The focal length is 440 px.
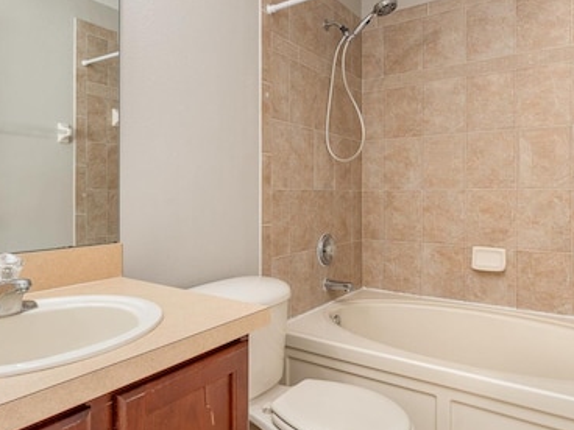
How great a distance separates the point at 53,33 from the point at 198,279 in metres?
0.91

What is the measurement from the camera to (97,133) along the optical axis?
1214 mm

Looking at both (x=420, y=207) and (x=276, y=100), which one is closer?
(x=276, y=100)

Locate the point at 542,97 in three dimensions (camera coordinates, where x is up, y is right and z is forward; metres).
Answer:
(0.59, 1.25, 2.24)

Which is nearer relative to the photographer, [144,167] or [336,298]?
[144,167]

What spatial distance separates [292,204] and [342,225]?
1.77 ft

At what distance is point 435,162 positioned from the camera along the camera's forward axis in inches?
99.1

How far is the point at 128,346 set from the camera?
27.9 inches

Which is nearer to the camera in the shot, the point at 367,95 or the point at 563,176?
the point at 563,176

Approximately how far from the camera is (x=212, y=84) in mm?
1620

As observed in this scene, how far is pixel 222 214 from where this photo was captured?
168 cm

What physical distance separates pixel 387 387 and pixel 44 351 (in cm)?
126

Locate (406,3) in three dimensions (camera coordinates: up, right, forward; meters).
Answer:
(1.23, 0.68, 2.55)

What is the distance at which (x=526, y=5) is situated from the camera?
225cm

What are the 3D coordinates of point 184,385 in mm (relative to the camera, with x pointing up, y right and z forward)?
(-303, -186, 778)

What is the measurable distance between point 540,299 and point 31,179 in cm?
232

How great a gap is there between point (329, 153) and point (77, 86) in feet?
4.72

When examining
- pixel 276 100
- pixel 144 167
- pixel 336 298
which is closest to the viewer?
pixel 144 167

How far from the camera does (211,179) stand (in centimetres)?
163

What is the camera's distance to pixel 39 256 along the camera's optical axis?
1067 mm

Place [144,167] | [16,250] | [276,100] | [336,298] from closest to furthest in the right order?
[16,250], [144,167], [276,100], [336,298]

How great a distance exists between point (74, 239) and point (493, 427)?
149 centimetres

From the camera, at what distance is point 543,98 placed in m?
2.24
